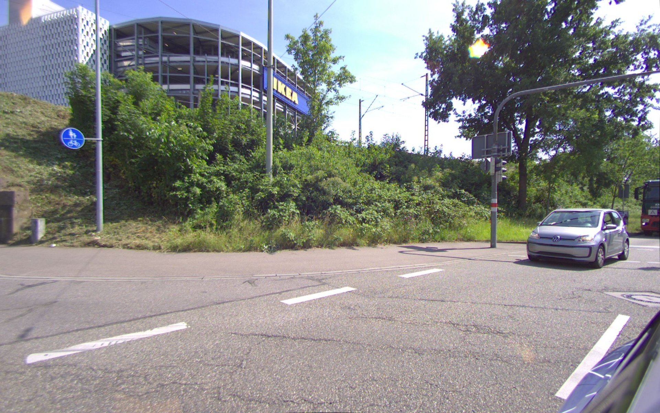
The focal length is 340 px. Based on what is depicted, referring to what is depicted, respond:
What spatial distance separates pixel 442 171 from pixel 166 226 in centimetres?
1423

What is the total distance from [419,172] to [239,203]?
1016 cm

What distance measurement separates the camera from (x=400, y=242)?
12.9m

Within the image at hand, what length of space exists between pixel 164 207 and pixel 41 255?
4267mm

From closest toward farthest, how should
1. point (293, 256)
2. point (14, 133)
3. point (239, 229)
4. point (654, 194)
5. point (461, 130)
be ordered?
point (293, 256)
point (239, 229)
point (14, 133)
point (654, 194)
point (461, 130)

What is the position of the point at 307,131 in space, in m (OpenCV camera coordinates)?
(-1.05, -3.88, 19.43)

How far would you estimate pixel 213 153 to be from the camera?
1602 cm

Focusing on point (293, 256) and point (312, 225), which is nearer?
point (293, 256)

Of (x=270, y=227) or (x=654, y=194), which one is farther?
(x=654, y=194)

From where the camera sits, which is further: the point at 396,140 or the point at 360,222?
the point at 396,140

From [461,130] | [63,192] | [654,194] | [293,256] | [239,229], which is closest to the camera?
[293,256]

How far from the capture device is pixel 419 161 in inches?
774

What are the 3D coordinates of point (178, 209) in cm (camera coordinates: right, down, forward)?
(-533, 23, 1237)

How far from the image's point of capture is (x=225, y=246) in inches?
405

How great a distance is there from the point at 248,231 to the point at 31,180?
26.7 ft

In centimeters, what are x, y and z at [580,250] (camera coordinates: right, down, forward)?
(620, 112, 830)

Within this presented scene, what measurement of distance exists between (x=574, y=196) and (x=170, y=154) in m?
39.3

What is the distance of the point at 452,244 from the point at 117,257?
1086 cm

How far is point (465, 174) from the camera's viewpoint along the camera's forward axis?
23658 mm

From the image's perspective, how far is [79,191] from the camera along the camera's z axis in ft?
41.6

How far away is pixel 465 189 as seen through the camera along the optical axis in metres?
21.1

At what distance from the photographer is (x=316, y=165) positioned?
13305 mm

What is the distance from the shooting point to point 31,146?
13574 mm
